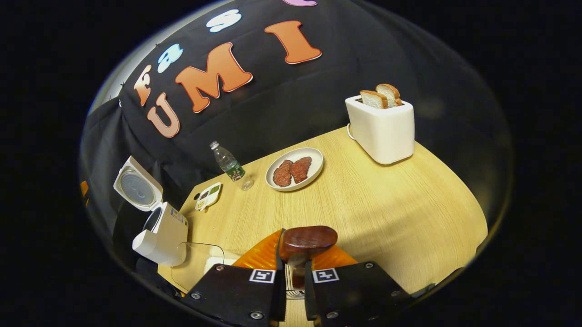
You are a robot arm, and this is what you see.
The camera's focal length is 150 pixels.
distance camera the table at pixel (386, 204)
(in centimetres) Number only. 23.7
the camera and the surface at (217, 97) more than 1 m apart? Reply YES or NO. NO
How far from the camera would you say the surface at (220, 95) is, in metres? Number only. 0.540
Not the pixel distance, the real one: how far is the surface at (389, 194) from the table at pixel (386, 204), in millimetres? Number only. 29
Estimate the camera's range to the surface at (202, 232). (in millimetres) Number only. 413
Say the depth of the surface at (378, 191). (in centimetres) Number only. 27.2
